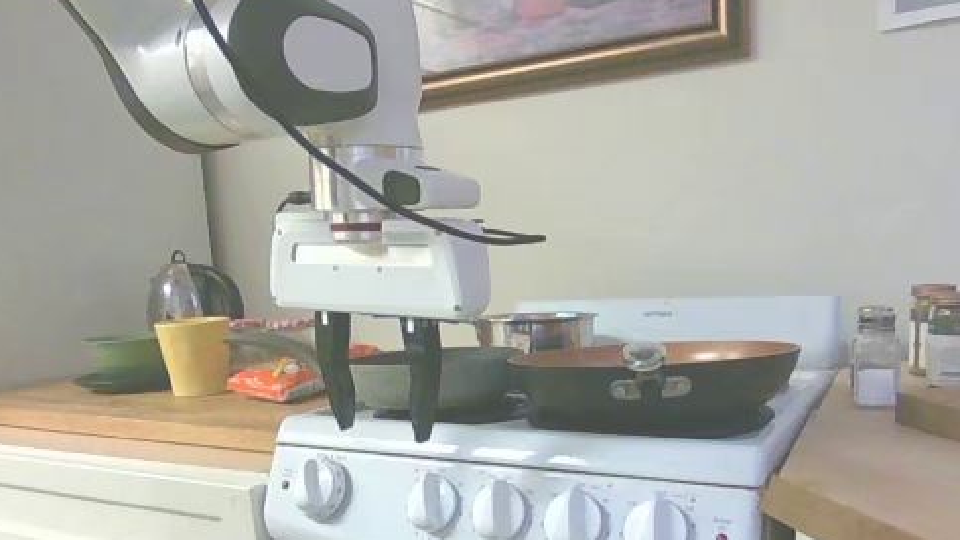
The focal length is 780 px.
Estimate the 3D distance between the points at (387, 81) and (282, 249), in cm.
16.9
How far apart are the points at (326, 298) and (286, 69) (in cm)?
19.5
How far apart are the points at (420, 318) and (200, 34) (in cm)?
23.4
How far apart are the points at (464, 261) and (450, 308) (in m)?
0.036
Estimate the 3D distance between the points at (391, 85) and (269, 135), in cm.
9.7
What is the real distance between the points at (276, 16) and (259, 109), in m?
0.056
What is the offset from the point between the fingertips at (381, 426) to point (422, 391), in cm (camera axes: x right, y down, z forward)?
3.8, -3.1, -3.5
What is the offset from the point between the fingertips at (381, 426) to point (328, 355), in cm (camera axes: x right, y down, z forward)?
-4.4, -5.8, 0.3
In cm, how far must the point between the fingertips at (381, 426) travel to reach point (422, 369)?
7.5
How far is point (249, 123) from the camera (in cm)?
50.3
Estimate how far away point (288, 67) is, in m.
0.477
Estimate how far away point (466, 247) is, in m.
0.556
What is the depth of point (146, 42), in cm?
52.0
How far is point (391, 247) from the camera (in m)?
0.584
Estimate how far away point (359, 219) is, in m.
0.580
